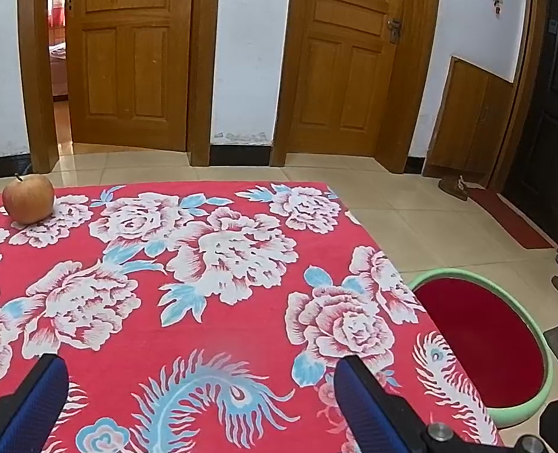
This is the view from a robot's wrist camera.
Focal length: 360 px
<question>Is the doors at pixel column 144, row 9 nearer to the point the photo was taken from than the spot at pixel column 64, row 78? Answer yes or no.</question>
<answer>yes</answer>
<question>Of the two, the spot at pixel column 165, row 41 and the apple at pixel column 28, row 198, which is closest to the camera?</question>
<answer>the apple at pixel column 28, row 198</answer>
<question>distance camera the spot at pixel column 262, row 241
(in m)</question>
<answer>about 0.442 metres</answer>
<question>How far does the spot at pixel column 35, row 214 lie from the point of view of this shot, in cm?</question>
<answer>about 38.1 centimetres</answer>
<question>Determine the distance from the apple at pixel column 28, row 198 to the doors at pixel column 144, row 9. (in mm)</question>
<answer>about 1781 millimetres</answer>
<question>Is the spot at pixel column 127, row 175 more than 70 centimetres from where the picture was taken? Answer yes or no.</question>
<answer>yes</answer>
